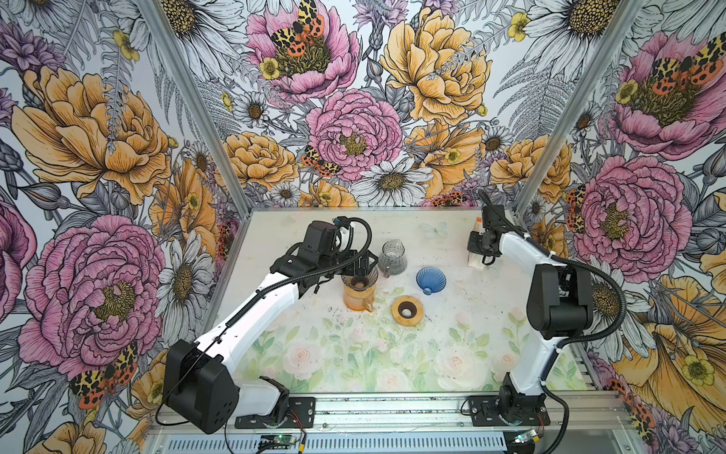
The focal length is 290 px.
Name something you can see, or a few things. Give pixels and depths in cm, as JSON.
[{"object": "right wooden dripper ring", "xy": [407, 322], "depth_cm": 89.2}, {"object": "blue glass dripper", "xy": [430, 280], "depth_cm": 97.5}, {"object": "orange glass carafe", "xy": [354, 300], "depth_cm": 89.4}, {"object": "grey glass pitcher", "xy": [396, 262], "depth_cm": 98.9}]
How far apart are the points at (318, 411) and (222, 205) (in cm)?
79.8
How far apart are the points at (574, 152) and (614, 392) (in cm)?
72.8
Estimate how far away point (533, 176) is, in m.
1.13
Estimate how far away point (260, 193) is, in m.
1.22
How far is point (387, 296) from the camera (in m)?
0.98
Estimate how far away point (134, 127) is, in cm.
68.6
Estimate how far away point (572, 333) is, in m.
0.54
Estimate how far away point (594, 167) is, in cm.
86.8
